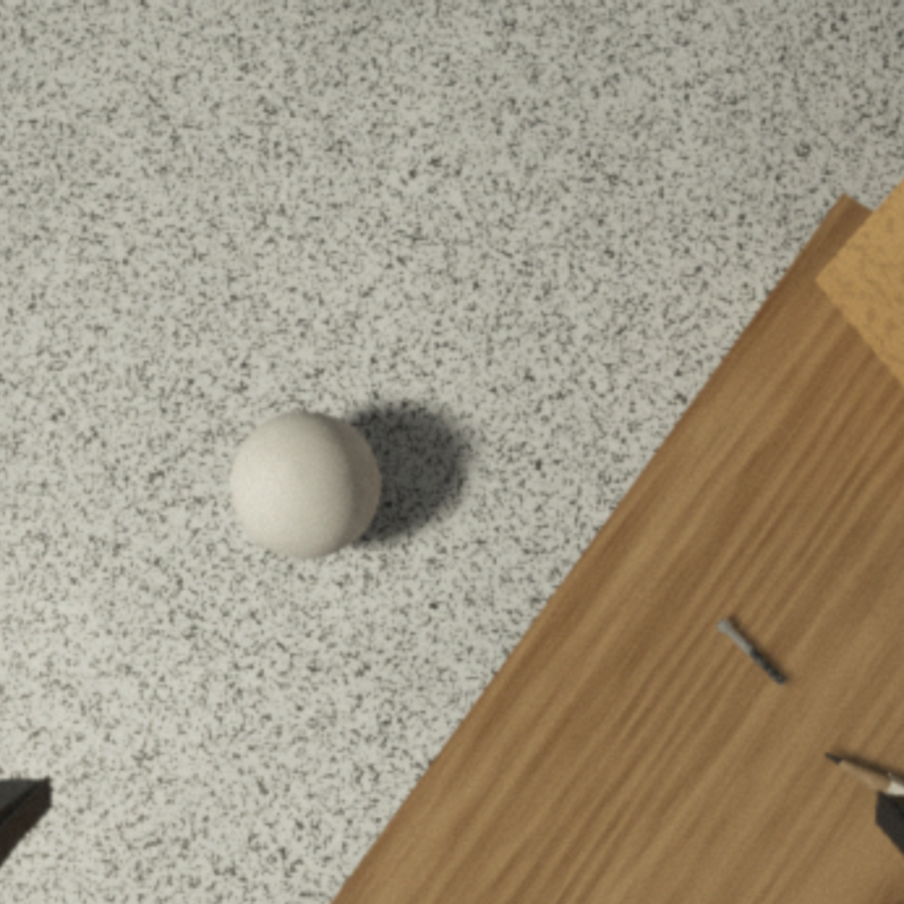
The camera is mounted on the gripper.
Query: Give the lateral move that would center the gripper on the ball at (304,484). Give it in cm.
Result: Laterally, the ball at (304,484) lies away from the gripper tips by 4.3 centimeters to the left.
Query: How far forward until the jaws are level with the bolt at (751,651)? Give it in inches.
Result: Counting only the direction the gripper points, the bolt at (751,651) is ahead of the jaw tips by 6.6 inches.
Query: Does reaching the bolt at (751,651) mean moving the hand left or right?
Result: Horizontally, the bolt at (751,651) is offset from the gripper to the right.
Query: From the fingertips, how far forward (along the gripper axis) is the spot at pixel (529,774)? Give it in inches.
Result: The axial distance from the jaws to the spot at pixel (529,774) is 6.3 inches.
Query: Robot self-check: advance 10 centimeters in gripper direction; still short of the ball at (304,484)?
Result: Yes
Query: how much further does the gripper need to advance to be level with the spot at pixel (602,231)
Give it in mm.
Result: For the fingertips to be even with the spot at pixel (602,231), the arm must advance 212 millimeters.
